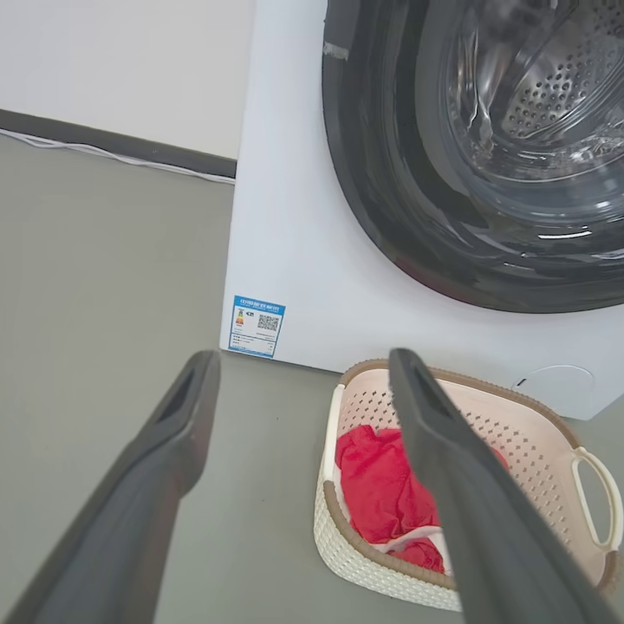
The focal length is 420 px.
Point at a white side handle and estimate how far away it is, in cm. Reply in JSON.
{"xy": [583, 456], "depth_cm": 47.0}
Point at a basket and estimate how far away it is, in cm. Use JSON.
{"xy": [510, 419], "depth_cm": 53.5}
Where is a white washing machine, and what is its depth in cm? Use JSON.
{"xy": [537, 167], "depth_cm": 43.5}
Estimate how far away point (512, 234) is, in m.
0.450
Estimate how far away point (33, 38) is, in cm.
90.9
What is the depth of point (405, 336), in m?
0.573
